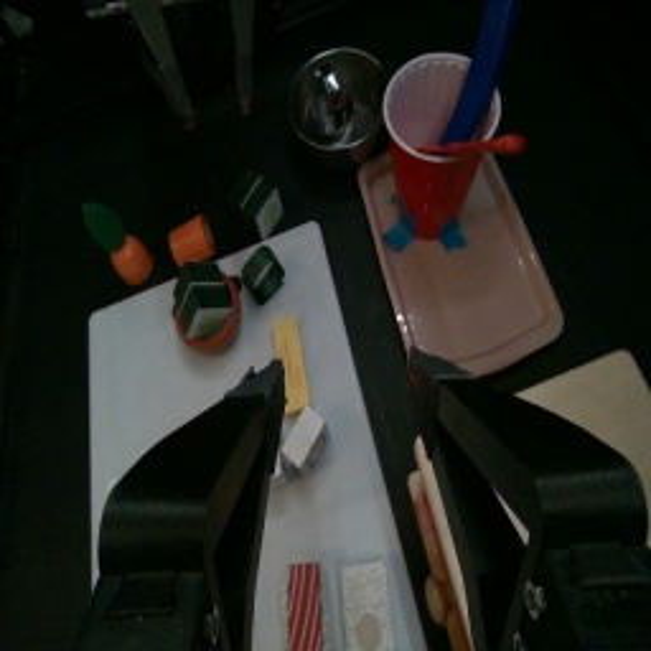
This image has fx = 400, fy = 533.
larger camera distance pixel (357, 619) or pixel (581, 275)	pixel (581, 275)
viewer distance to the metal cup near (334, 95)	17.3 inches
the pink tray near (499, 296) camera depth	15.4 inches
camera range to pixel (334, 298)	16.0 inches
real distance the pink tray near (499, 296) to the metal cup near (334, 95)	9.4 inches
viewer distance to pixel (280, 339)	14.9 inches
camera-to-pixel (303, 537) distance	13.5 inches
